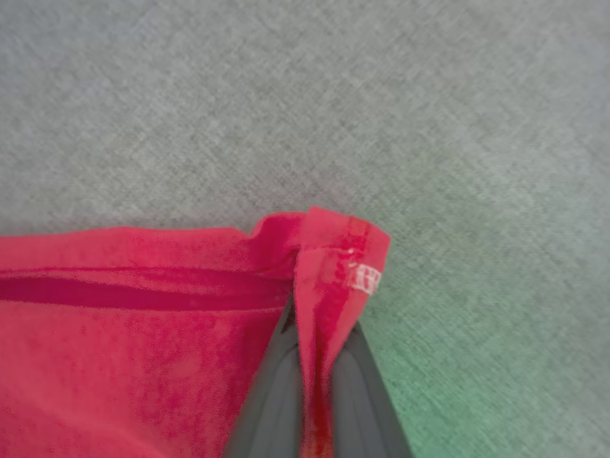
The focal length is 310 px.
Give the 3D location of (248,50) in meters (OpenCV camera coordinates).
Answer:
(-0.018, -0.056, 0.097)

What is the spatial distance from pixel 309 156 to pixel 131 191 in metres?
0.056

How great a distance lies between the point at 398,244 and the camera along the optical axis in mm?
102

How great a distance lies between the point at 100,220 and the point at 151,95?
0.042 meters

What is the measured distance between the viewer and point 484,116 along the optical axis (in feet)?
0.343

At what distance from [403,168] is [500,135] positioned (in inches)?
1.46

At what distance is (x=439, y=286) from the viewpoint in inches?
4.08

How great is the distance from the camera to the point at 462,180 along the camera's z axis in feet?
0.341

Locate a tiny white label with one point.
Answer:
[367, 279]

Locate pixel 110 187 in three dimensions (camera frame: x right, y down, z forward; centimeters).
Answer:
(-6.0, -1.3, 9.6)

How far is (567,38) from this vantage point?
0.354ft

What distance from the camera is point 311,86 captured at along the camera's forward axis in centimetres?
9.9

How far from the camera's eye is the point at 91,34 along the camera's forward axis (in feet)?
0.308

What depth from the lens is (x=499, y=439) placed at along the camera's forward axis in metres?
0.107

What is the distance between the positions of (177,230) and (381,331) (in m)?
0.071
